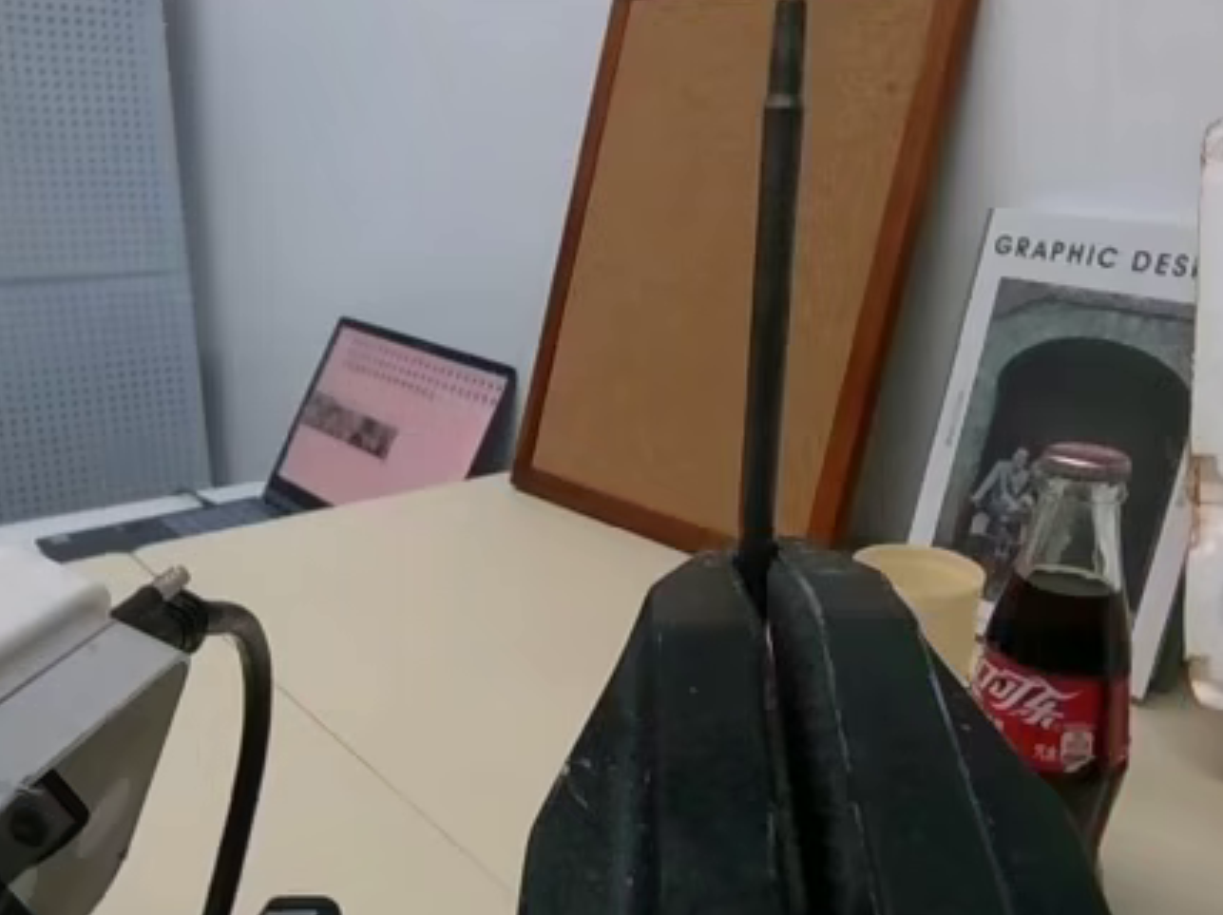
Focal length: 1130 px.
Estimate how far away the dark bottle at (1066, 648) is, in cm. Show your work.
Physical span ~ 4.4 cm
Edge pixels: (984, 648), (1127, 648)
Span in the image = 1127 - 984 = 143 px
Distance from the camera = focal length * physical span / span in the image = 1130 * 4.4 / 143 = 34.8 cm
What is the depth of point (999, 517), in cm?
63.8
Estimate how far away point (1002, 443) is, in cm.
64.2
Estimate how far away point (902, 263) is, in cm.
68.1
